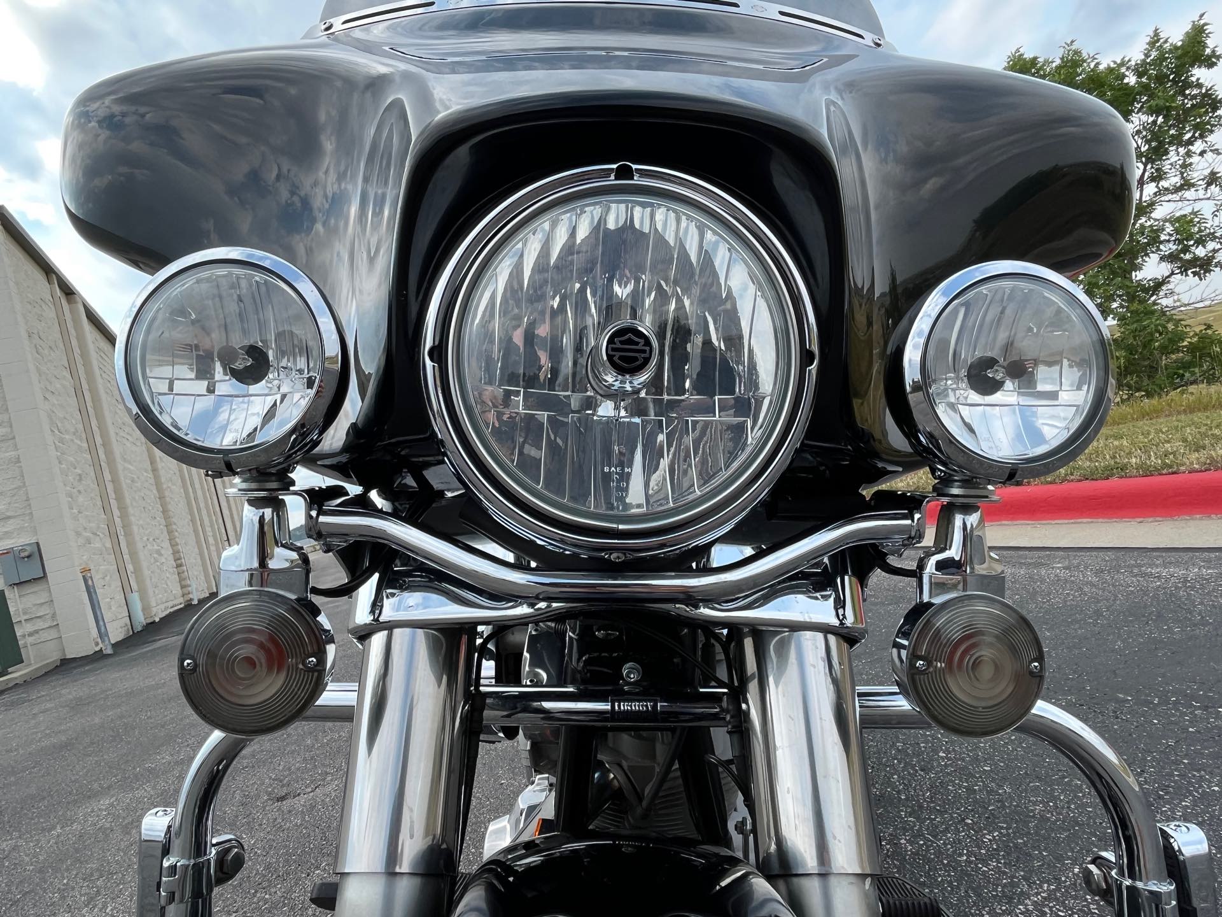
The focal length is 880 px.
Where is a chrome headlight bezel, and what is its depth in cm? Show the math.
Pixel: (520, 498)
Edge pixels: (590, 168), (620, 553)
Size in the image = √((620 - 590)² + (553 - 168)²) = 386 px
Physical size ≈ 20.8 cm
Distance = focal length × physical size / size in the image = 880 × 20.8 / 386 = 47.4 cm
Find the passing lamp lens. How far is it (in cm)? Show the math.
Pixel: (231, 362)
Edge pixels: (224, 249), (238, 470)
Size in the image = √((238 - 224)² + (470 - 249)²) = 221 px
Physical size ≈ 11.6 cm
Distance = focal length × physical size / size in the image = 880 × 11.6 / 221 = 46.2 cm
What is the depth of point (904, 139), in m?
0.55
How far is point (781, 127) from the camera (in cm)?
47.3
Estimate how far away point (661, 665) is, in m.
0.60
